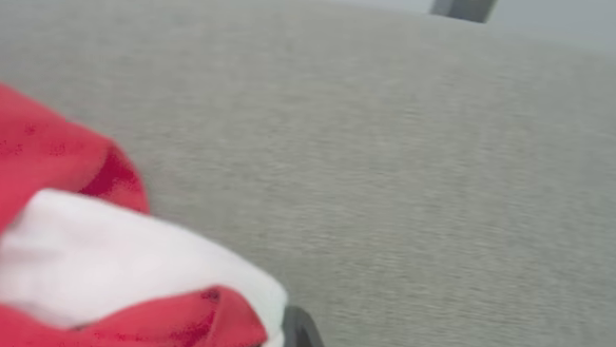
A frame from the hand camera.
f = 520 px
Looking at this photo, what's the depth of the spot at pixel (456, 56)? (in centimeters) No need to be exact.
Roughly 32 centimeters.
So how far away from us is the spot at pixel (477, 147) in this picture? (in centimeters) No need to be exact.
Roughly 27 centimeters.
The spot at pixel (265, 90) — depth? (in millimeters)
Roughly 267 millimeters.
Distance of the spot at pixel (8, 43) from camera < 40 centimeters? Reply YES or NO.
YES.
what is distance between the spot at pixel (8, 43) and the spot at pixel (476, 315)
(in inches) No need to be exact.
Roughly 10 inches.
